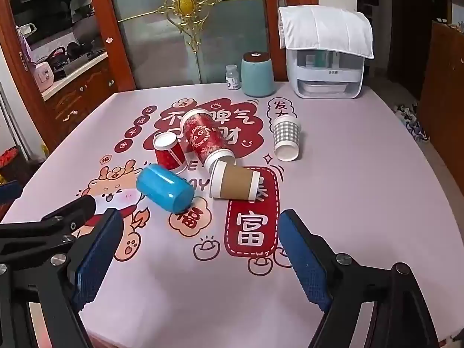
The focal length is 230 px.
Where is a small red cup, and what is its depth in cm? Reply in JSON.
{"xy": [170, 157], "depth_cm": 49.0}
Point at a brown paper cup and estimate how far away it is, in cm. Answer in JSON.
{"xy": [232, 181], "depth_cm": 39.6}
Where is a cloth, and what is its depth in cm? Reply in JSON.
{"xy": [327, 28], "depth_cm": 51.1}
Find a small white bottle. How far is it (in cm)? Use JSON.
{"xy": [232, 77], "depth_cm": 78.2}
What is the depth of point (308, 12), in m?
0.524
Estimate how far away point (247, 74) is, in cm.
70.6
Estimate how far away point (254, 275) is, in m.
0.309
